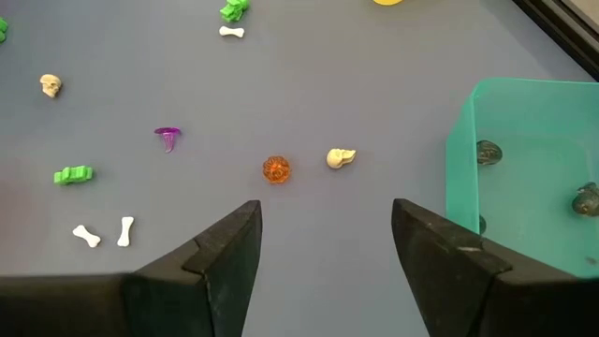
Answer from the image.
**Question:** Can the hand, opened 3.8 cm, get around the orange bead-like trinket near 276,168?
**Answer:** Yes.

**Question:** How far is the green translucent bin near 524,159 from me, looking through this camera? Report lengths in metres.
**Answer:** 0.248 m.

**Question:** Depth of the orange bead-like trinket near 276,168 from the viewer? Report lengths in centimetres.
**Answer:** 25.8 cm.

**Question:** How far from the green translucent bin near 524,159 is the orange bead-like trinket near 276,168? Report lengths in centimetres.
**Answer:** 20.4 cm.

